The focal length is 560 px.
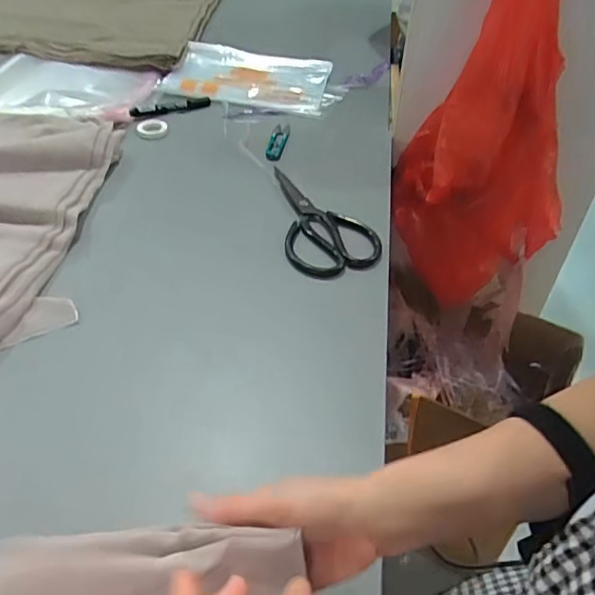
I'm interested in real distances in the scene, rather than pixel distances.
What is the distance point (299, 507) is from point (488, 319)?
2.573 ft

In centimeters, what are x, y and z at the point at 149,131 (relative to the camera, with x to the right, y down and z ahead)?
(-23.4, -26.2, 89.2)

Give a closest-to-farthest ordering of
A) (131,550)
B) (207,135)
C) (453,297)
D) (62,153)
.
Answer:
(131,550), (62,153), (207,135), (453,297)

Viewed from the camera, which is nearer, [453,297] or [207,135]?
[207,135]

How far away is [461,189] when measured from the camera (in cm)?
87.2

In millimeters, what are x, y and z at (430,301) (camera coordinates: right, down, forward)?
(246, 7, 1041)

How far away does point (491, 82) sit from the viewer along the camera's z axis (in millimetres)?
963

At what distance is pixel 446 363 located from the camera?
3.349 ft

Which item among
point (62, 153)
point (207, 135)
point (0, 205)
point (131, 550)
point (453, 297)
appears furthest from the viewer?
point (453, 297)

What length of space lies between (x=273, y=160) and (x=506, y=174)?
366 millimetres

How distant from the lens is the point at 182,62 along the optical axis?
1058mm

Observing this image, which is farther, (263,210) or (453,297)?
(453,297)

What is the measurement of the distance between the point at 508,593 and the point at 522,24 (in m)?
0.867

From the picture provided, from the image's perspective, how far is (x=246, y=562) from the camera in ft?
1.076

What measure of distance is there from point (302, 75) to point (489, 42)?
0.337 metres

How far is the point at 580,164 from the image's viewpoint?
1022 millimetres

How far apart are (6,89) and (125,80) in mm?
250

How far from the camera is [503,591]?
0.469 metres

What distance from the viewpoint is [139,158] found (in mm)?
841

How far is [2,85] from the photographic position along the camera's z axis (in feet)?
3.449

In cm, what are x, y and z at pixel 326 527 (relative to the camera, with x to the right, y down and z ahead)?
(1.8, 14.1, 34.6)

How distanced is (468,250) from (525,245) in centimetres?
9.5

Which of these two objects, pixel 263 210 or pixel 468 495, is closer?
pixel 468 495
